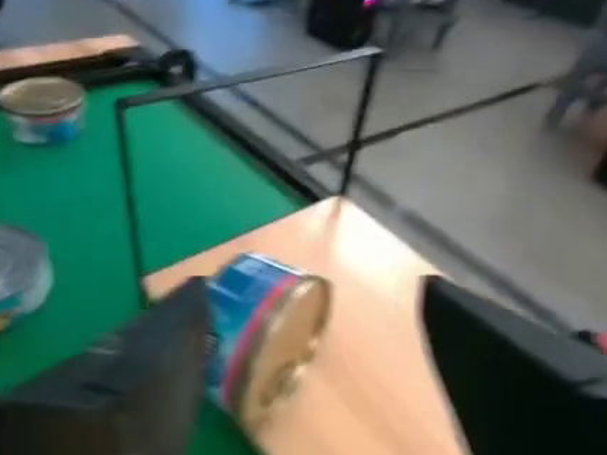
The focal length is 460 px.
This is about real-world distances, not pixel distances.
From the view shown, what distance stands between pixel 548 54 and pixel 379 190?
250.9 cm

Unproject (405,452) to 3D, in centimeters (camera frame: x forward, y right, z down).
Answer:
(25.0, 5.4, 12.1)

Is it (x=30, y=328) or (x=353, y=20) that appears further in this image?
(x=353, y=20)

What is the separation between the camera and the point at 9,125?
1.686 ft

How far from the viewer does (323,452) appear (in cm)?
24.4

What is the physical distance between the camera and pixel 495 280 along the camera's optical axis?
1.69 metres

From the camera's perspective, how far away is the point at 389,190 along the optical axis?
80.48 inches

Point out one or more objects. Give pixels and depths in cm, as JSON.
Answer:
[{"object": "shelf", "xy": [362, 380], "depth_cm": 28.0}]

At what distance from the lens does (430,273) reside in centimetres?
35.6

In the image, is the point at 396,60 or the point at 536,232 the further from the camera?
the point at 396,60

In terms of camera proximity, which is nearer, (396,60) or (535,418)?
(535,418)

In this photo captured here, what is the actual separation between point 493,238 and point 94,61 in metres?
1.64

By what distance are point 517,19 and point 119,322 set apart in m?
4.74

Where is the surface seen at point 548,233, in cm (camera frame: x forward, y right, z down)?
(193.0, 99.9, 2.5)

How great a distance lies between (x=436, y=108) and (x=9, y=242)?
2664 mm

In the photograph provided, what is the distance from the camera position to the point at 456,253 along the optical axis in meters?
1.78

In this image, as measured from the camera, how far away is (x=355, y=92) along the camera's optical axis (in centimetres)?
273.2

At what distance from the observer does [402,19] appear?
3.16m
